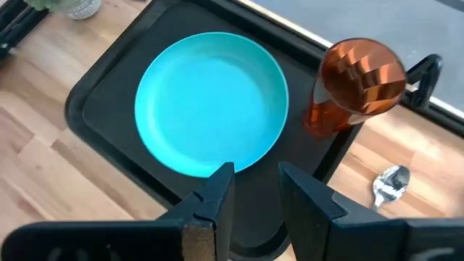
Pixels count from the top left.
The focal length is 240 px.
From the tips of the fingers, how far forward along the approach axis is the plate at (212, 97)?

12.4 in

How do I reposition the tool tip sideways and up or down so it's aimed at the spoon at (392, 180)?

9.0 in to the right, 5.6 in down

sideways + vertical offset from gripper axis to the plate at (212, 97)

2.2 in to the left, 1.4 in down

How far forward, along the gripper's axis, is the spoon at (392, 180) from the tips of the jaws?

8.4 in

